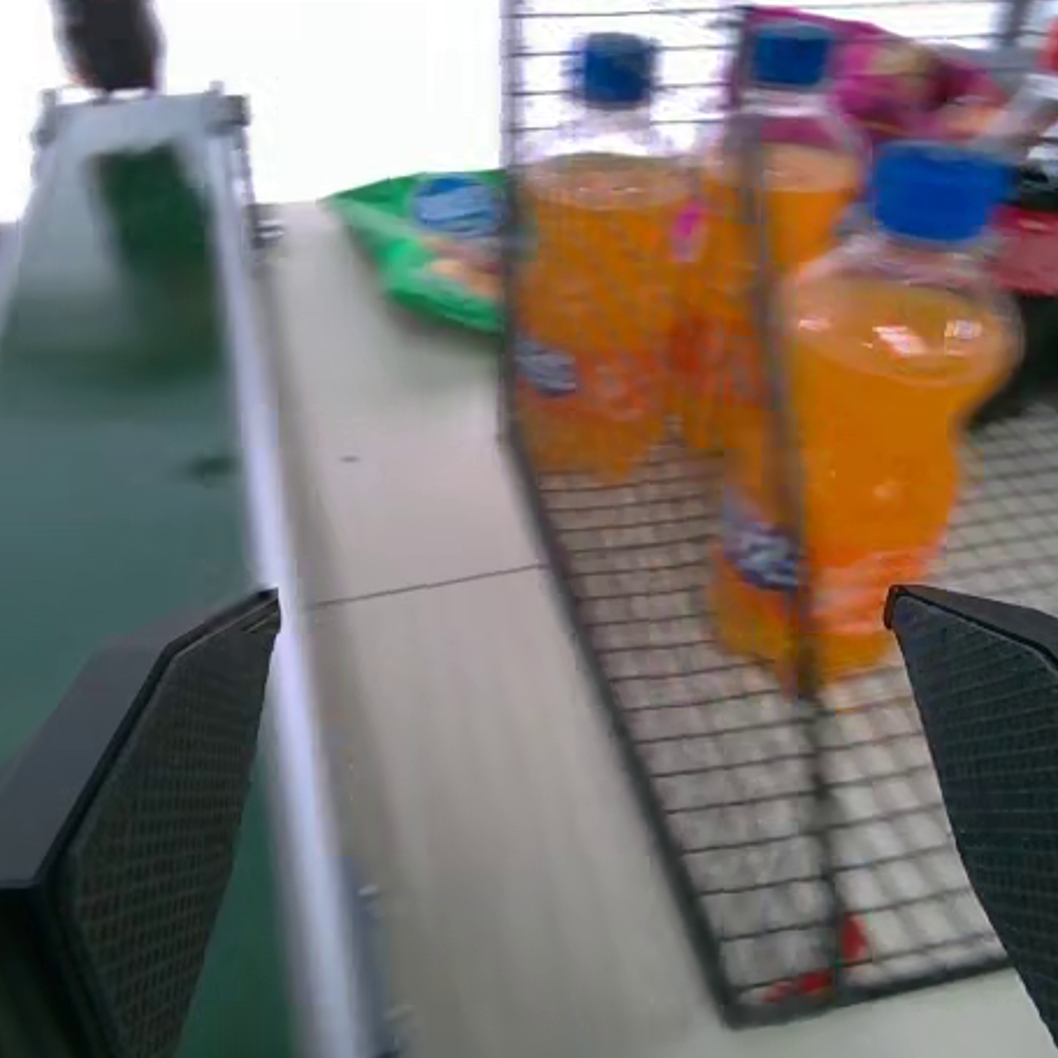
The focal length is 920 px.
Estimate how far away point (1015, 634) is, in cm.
8.1
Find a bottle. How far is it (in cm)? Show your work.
Location: (105, 22)
Edges: (56, 35), (154, 18)
Apparent span = sqrt((154 - 56)^2 + (35 - 18)^2) = 99 px
Real span ≈ 5.3 cm
Depth = focal length * real span / apparent span = 920 * 5.3 / 99 = 49.3 cm
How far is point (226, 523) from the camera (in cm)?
25.0
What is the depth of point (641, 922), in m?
0.233
